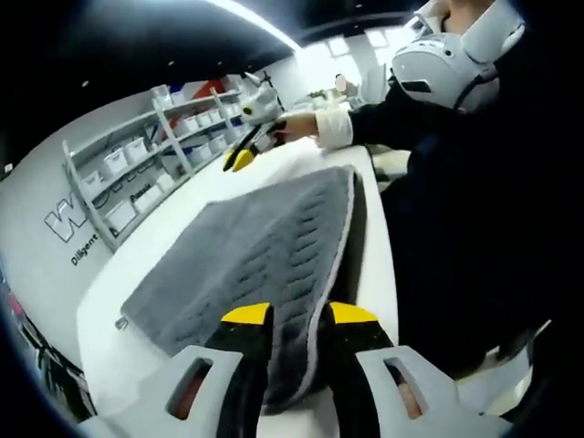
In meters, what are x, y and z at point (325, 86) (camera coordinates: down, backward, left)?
(-3.726, -4.499, -0.843)

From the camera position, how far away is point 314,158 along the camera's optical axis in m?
0.463

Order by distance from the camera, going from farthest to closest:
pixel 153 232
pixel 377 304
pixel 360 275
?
1. pixel 153 232
2. pixel 360 275
3. pixel 377 304

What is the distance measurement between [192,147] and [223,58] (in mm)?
2176

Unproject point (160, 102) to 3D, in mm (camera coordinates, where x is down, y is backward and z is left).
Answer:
(-1714, -1950, 2010)

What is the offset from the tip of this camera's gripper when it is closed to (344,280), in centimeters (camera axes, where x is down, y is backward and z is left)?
(0.4, -3.4, -4.5)

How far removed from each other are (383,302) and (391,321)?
0.058 ft

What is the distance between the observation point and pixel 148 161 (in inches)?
89.86

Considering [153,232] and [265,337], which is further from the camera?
[153,232]

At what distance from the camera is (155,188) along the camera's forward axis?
2.143 meters

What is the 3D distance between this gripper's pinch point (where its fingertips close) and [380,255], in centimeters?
9.0

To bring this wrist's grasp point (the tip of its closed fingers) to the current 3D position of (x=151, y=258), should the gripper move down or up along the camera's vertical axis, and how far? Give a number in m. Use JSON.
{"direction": "down", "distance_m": 0.053}

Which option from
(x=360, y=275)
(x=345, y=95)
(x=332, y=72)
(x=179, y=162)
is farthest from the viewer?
(x=332, y=72)

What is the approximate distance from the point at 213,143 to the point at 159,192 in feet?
4.938

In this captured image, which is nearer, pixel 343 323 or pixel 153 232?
pixel 343 323

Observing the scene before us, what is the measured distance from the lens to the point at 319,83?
448.9 centimetres

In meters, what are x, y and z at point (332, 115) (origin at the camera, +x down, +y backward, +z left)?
(-0.243, -0.406, -0.088)

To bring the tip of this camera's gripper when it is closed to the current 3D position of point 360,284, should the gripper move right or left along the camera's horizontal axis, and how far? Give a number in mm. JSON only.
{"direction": "right", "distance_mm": 57}

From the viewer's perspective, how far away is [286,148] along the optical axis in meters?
0.700

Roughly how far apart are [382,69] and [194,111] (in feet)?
12.354

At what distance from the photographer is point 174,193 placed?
108.3 centimetres

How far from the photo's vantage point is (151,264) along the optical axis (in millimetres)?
354

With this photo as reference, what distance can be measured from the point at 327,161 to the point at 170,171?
3.231m

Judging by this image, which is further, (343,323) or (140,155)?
(140,155)

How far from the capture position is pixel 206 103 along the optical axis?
3081 millimetres

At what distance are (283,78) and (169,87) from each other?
10.991 feet

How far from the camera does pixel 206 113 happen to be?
2.897 metres
